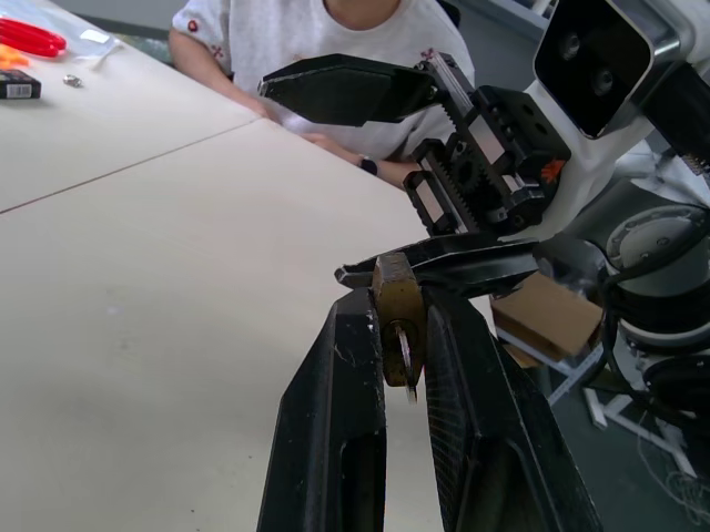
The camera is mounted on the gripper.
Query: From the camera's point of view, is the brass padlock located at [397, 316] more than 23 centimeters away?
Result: Nope
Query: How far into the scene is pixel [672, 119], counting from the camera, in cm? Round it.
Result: I'd say 12 centimeters.
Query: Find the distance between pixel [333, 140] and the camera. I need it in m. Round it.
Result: The camera is 0.79 meters from pixel [333, 140].
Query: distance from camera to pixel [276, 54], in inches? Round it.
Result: Depth: 29 inches.
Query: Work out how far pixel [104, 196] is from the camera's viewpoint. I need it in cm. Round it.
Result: Close to 31 centimeters.
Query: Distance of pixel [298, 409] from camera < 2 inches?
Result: Nope
